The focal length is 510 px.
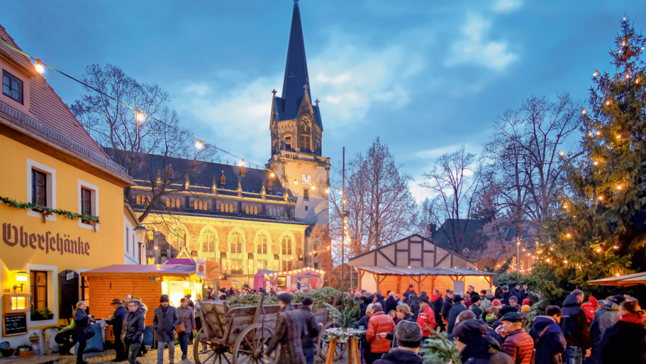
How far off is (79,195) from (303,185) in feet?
186

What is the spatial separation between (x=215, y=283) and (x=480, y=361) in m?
46.9

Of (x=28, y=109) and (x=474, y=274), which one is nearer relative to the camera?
(x=28, y=109)

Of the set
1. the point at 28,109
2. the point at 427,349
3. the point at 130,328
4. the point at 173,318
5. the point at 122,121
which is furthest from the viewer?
the point at 122,121

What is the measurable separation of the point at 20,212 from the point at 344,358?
842 cm

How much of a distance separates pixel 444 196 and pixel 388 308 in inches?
999

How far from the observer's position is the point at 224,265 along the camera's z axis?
194 feet

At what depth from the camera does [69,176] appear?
48.7 feet

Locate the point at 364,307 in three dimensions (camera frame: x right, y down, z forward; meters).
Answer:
(1.01, 3.03, 12.36)

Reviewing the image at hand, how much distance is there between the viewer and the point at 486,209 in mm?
39164

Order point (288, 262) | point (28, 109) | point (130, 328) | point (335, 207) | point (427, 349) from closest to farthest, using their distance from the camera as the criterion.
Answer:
point (427, 349)
point (130, 328)
point (28, 109)
point (335, 207)
point (288, 262)

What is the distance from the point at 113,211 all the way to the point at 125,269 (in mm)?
3408

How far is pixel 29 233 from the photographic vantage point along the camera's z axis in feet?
41.2

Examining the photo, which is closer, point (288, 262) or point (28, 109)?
point (28, 109)

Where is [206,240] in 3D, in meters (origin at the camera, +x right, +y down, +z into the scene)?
(-13.50, 6.84, 59.51)

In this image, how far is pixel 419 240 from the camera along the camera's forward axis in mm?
27683

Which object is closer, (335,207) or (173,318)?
(173,318)

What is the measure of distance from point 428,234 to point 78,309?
159 feet

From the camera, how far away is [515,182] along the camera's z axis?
98.7 feet

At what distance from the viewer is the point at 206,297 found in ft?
71.5

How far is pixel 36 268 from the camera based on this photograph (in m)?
12.7

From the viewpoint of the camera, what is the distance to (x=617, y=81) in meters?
15.2

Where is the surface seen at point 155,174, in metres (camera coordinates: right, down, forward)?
(-18.51, -0.86, 56.76)
